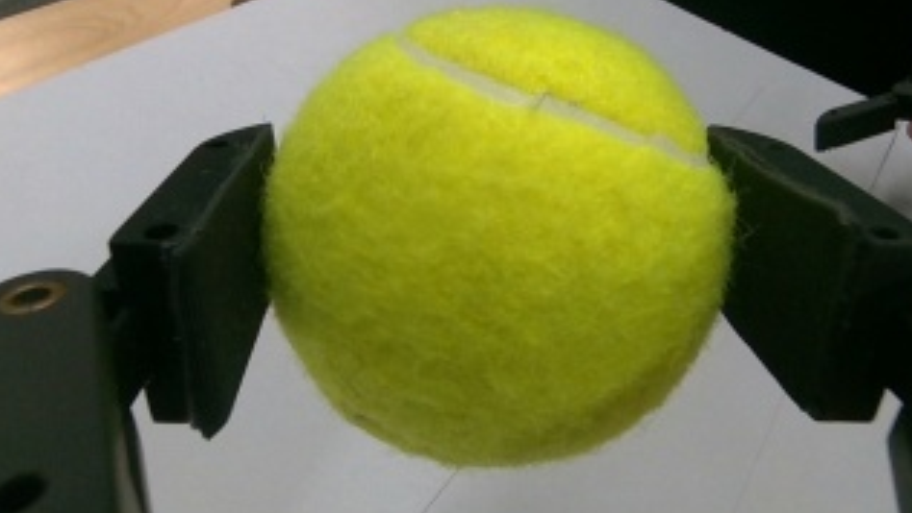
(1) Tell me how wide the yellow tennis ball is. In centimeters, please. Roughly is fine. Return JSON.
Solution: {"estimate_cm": 7}
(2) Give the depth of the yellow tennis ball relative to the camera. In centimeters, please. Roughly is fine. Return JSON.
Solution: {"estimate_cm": 7}
